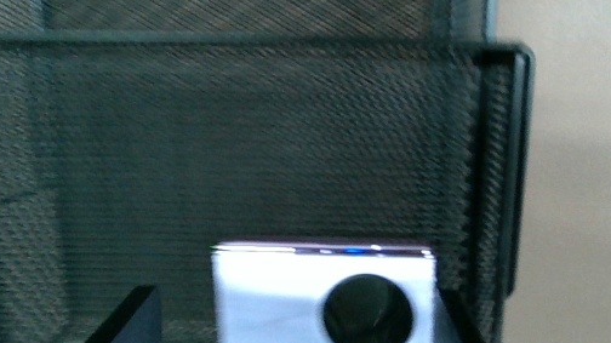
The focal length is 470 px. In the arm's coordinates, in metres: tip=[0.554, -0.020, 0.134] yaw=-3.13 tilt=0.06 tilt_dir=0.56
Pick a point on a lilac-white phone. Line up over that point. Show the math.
Lilac-white phone: pixel (324, 329)
Going straight down, the gripper lands at: (301, 301)
Offset right in the image: about 0.008 m
Offset up in the image: about -0.008 m
Image right, in the arm's axes = (cos(yaw), sin(yaw)) = (cos(-3.13), sin(-3.13)) = (-1.000, -0.012)
Image up, in the arm's axes = (-sin(yaw), cos(yaw)) = (0.012, -1.000)
Move = offset right * image right + offset up * image up = 0.008 * (-1.000, -0.012) + (-0.008) * (0.012, -1.000) = (-0.008, 0.008) m
Target = tip + move = (0.554, -0.020) + (-0.008, 0.008) = (0.546, -0.012) m
Distance to move = sqrt((-0.008)^2 + 0.008^2) = 0.011 m
Lined up before moving (within 0.02 m)? 0.011 < 0.02, so yes
